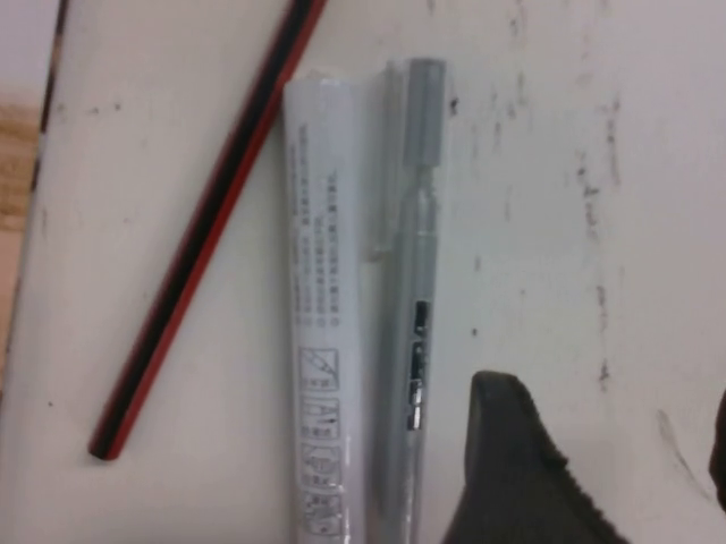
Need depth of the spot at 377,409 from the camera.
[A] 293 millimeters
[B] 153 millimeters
B
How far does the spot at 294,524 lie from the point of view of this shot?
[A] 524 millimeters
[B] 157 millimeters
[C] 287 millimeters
B
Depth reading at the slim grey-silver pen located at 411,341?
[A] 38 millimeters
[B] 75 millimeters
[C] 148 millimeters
C
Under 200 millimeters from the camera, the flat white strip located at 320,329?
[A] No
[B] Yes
B
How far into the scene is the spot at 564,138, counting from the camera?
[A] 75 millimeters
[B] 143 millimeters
B
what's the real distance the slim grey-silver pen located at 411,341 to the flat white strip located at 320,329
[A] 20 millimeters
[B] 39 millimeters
A
